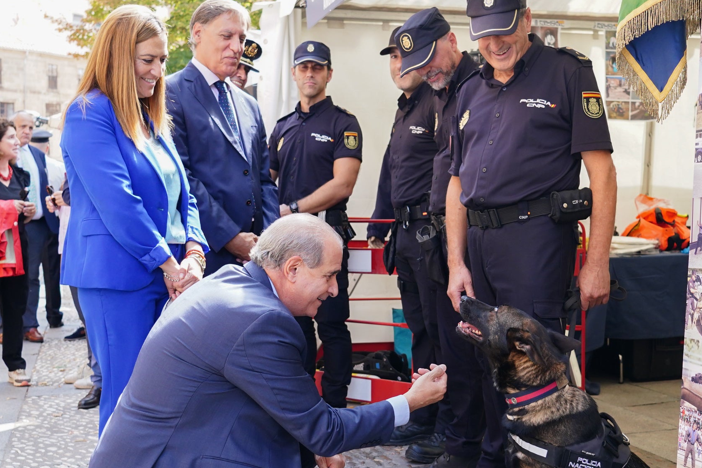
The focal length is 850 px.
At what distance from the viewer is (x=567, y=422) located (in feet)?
10.2

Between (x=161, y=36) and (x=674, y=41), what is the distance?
6.28 ft

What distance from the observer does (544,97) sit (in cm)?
368

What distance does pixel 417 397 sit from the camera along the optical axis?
9.22ft

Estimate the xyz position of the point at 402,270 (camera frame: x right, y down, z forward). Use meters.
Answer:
(0.31, 0.22, 5.13)

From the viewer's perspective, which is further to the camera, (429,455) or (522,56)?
(429,455)

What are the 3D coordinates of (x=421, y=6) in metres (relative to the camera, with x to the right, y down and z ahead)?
(0.58, -1.86, 7.09)

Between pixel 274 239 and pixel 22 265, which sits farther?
pixel 22 265

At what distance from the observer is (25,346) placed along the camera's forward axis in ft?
27.8

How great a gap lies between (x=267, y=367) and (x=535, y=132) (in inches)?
68.3

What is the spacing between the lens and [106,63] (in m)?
3.31

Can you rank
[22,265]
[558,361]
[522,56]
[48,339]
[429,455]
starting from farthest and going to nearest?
[48,339]
[22,265]
[429,455]
[522,56]
[558,361]

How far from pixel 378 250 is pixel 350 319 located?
72cm

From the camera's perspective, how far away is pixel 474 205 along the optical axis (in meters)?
3.84

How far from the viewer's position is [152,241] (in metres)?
3.21

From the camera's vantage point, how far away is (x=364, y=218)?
6092 millimetres

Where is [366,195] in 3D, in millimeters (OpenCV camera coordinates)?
(128, -315, 7106)

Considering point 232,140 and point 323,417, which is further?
point 232,140

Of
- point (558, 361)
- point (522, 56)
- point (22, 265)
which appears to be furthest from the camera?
point (22, 265)

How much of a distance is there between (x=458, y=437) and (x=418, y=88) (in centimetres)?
205

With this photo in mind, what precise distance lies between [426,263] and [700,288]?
7.74 feet

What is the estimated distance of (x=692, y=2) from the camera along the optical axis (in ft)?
8.71

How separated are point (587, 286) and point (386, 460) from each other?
1.76 metres
